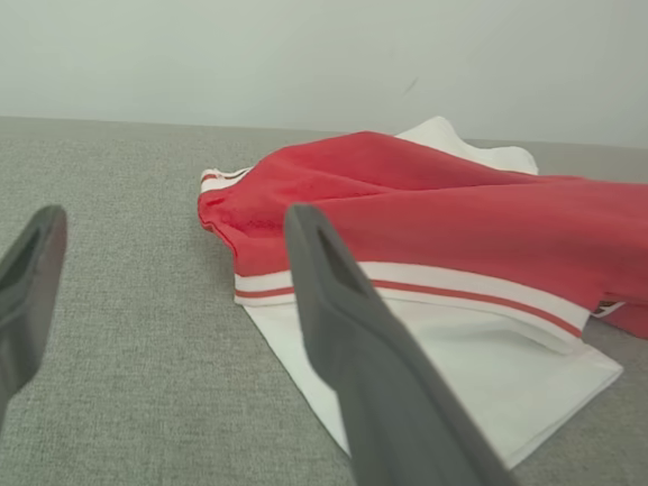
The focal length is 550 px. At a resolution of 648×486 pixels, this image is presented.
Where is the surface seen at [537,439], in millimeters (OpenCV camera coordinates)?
(81, 77, 257)

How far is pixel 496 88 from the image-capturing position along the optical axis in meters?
0.698

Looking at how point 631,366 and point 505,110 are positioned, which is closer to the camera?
point 631,366

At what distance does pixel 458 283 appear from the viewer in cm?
28.7

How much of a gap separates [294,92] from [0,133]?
34.9cm

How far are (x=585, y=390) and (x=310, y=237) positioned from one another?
8.53 inches

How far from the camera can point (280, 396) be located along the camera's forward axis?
0.242m

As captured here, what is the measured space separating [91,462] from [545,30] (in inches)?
25.92

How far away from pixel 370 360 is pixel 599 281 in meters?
0.238

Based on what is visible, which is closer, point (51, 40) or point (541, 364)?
point (541, 364)

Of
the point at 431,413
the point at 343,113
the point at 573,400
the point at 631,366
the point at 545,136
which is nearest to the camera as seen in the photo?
the point at 431,413

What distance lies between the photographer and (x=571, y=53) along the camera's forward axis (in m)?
0.693

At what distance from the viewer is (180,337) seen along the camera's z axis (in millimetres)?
252

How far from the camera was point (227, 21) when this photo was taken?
1.896ft

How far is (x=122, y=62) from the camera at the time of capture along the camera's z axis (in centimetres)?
57.4

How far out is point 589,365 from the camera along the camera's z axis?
288 mm

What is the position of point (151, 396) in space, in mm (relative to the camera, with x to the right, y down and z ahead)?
(-71, 65, 227)

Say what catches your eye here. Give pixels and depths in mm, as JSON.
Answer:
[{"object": "garment", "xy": [529, 250], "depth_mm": 285}]
